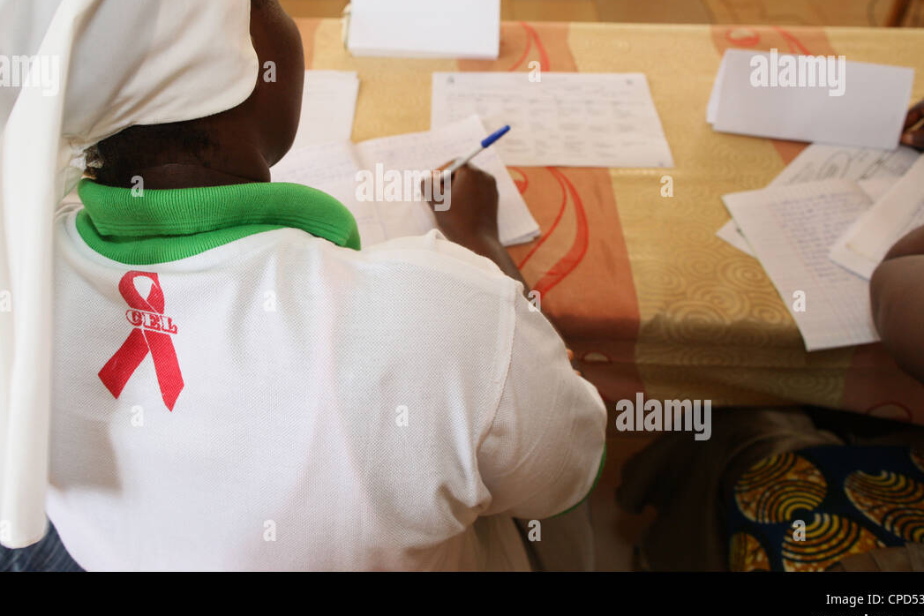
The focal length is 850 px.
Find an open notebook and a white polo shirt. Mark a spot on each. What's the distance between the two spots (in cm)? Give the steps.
Open notebook: at (398, 177), depth ~ 111.3 cm
White polo shirt: at (300, 394), depth ~ 65.1 cm
Difference in the image plane ~ 20.6 cm
Depth difference = 111.3 - 65.1 = 46.2 cm
Distance = sqrt(difference in the image plane**2 + depth difference**2) = sqrt(20.6**2 + 46.2**2) = 50.6 cm
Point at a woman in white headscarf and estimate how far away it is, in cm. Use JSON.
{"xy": [180, 265], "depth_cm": 68.2}
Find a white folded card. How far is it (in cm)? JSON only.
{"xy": [809, 97], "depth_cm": 117.4}
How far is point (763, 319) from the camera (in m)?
0.949
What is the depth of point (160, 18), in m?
0.654
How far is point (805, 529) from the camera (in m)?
0.975
